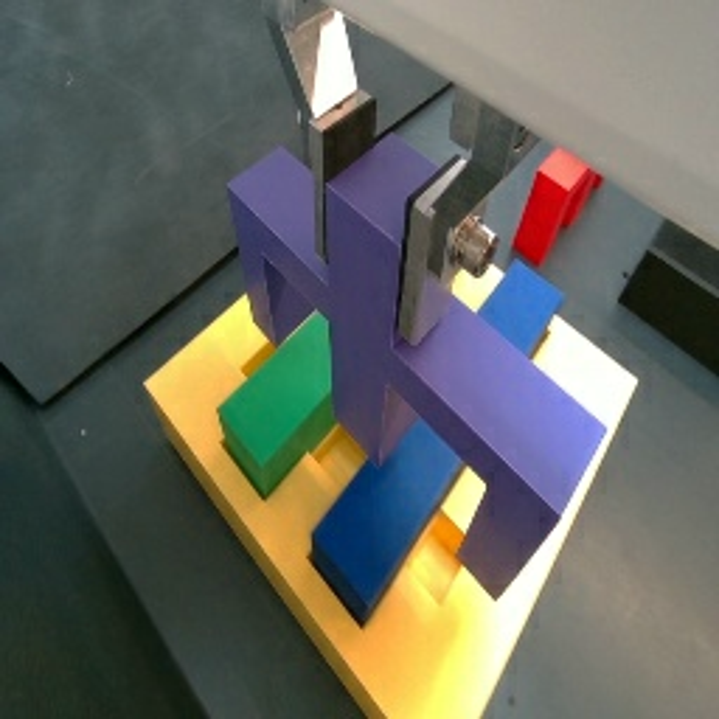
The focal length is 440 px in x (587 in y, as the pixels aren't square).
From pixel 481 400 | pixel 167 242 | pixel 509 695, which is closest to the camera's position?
pixel 481 400

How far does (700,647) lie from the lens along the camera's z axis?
27.1 cm

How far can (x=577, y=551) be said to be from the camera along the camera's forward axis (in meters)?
0.294

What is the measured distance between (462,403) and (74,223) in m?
0.313

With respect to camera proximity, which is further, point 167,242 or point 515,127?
point 167,242

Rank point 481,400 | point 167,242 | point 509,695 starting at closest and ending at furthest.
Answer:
point 481,400 < point 509,695 < point 167,242

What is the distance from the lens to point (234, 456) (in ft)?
0.835

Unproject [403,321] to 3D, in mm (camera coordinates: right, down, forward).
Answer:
(16, -9, 135)

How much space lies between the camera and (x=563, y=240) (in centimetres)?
43.8

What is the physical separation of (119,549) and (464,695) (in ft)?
0.707

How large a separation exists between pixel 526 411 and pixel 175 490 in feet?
0.797

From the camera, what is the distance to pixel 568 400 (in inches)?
5.46

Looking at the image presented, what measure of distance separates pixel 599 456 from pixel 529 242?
19.6 centimetres

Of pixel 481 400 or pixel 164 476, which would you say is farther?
pixel 164 476

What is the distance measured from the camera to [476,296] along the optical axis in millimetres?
321

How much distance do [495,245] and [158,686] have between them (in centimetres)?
21.8

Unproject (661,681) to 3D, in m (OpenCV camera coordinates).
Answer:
(0.185, 0.143, 0.261)

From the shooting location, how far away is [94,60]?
1.068 ft

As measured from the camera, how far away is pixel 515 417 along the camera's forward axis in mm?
136

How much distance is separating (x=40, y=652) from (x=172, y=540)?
0.413ft

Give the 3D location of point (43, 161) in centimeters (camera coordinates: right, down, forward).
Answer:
(-21.8, -10.7, 30.9)

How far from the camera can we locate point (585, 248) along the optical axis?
435 mm

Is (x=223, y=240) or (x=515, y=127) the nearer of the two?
(x=515, y=127)
